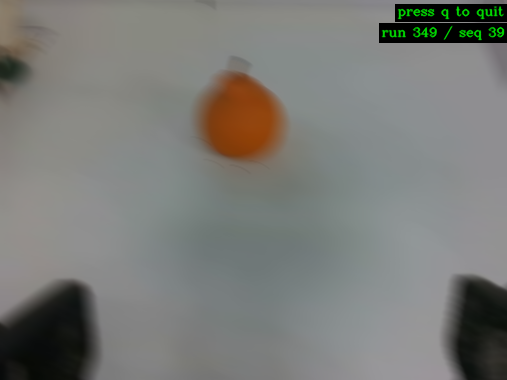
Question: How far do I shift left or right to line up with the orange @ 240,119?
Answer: 0.2 inches left.

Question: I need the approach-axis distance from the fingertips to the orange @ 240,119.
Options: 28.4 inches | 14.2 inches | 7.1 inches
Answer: 14.2 inches

